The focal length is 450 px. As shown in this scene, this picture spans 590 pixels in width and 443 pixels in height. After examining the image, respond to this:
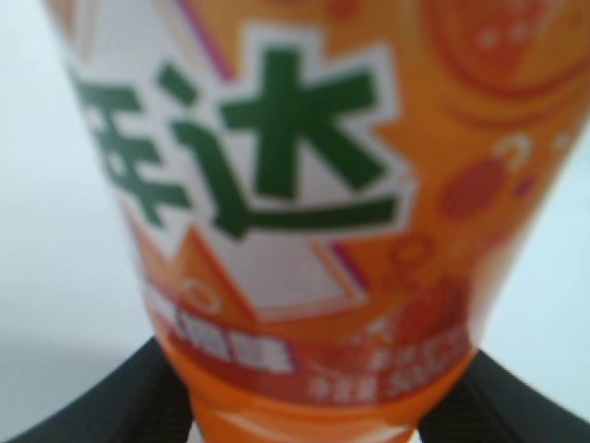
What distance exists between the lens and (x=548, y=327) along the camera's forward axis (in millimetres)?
187

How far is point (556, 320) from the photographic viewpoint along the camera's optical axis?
189 millimetres

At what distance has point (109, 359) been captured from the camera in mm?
171

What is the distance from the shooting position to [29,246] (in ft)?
0.688

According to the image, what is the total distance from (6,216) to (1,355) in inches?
3.11

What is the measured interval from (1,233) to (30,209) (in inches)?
0.74

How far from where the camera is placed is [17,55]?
0.342 metres

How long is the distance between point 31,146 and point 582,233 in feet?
0.985

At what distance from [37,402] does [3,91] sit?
0.232m

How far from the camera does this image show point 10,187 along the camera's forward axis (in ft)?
0.782

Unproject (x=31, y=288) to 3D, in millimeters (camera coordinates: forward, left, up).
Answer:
(193, 111, -35)

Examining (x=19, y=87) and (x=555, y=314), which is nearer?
(x=555, y=314)

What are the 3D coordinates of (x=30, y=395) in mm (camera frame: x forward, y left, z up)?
(160, 93, -66)

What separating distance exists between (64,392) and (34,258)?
0.229 ft

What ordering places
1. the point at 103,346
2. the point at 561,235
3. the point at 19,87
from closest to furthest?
the point at 103,346
the point at 561,235
the point at 19,87

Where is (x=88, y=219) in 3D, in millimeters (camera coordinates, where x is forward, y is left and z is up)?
(224, 102, -6)

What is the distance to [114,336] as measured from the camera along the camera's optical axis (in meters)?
0.178

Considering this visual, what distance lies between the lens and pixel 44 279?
197mm

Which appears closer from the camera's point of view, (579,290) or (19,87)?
(579,290)

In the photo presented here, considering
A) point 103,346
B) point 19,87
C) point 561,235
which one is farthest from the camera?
point 19,87

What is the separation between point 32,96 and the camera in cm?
30.3

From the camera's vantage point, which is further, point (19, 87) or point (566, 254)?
point (19, 87)

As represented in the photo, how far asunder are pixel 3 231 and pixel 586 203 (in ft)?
0.960
